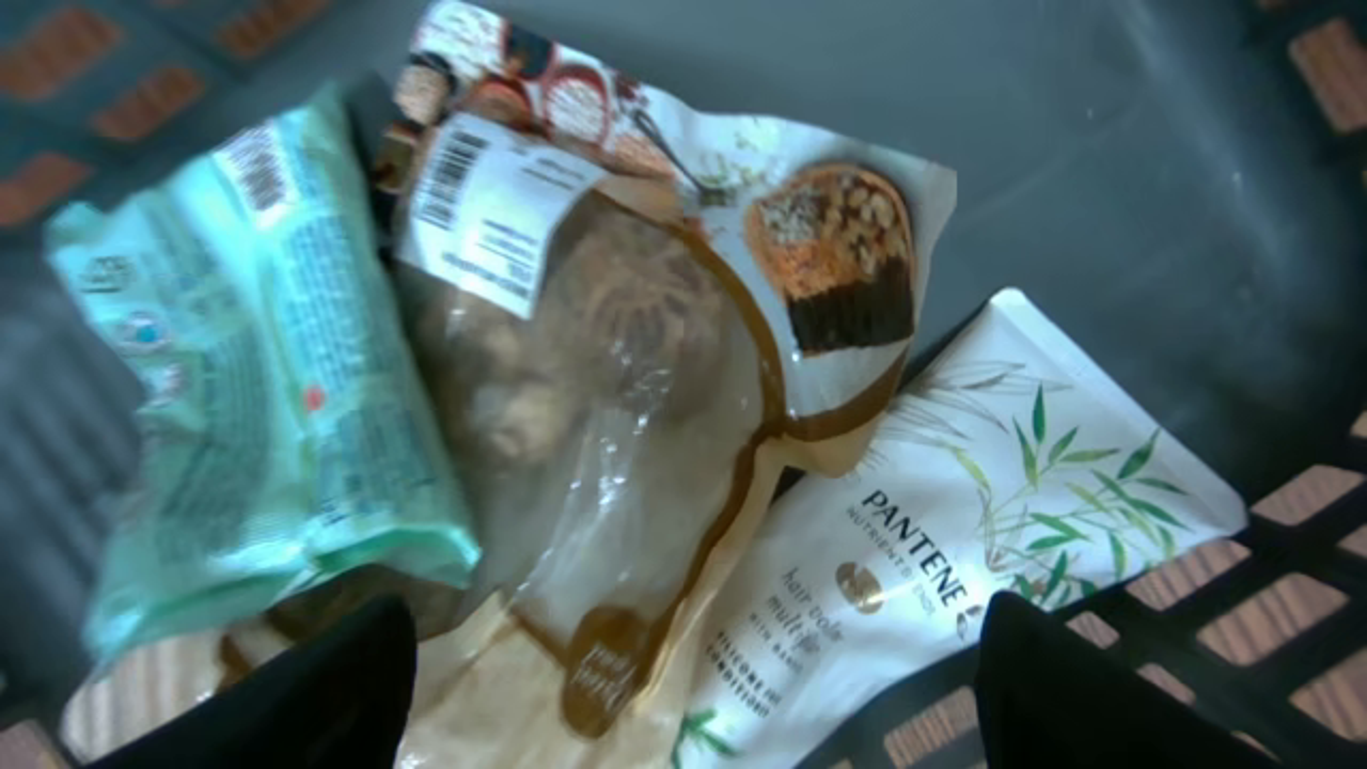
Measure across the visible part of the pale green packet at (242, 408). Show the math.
True size ~ 10.3 cm
Edge pixels: (190, 163), (283, 596)
Size in the image = sqrt((283 - 190)**2 + (596 - 163)**2) = 443 px
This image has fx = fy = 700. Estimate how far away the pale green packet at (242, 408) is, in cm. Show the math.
Distance from the camera = focal length * true size / size in the image = 700 * 10.3 / 443 = 16.3 cm
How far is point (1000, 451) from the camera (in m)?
0.161
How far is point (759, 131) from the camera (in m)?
0.177
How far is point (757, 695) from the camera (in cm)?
15.2
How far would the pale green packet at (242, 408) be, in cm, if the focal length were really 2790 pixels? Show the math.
Distance from the camera = focal length * true size / size in the image = 2790 * 10.3 / 443 = 64.9 cm
